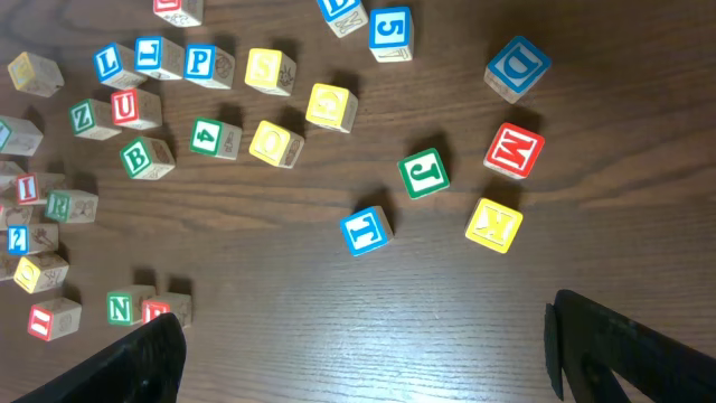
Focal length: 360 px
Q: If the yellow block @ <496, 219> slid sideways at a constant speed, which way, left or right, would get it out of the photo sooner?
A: Right.
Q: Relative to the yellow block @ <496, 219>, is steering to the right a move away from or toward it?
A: Toward.
